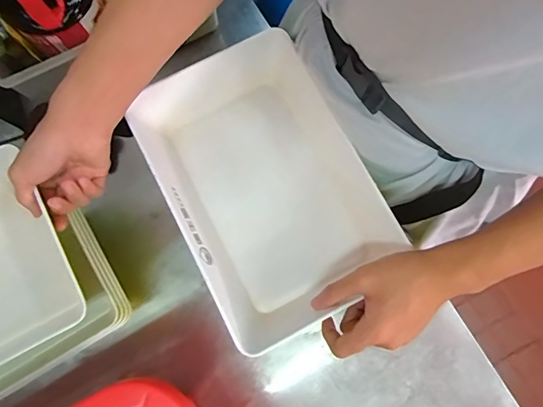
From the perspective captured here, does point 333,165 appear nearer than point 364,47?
No

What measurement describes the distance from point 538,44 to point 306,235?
0.302m

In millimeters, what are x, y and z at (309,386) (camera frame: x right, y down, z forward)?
(48, 234, 524)

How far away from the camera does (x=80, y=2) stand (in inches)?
18.34

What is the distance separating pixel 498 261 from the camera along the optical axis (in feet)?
1.107

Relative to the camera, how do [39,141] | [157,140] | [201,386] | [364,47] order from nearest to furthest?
[364,47]
[39,141]
[157,140]
[201,386]

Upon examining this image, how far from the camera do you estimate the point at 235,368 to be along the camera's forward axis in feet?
1.728

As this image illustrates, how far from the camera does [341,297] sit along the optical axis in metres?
0.391

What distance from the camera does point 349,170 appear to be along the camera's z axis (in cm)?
47.0

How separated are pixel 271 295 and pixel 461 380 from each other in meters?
0.271

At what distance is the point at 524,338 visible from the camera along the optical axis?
1.226 meters

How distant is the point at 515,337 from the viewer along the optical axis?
123.8cm

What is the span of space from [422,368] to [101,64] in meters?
0.501

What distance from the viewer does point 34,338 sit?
456 millimetres

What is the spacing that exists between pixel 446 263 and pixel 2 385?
1.599 ft

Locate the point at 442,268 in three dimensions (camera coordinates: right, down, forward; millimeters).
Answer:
(149, 57, 357)

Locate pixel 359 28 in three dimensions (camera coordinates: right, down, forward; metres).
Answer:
(0.069, -0.138, 0.321)

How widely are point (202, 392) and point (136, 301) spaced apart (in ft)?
0.471

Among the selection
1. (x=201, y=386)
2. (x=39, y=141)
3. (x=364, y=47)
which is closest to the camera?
(x=364, y=47)

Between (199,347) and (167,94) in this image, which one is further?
(199,347)

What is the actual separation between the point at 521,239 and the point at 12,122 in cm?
61.8

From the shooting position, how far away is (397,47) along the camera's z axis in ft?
0.973

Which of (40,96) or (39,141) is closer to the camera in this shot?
(39,141)
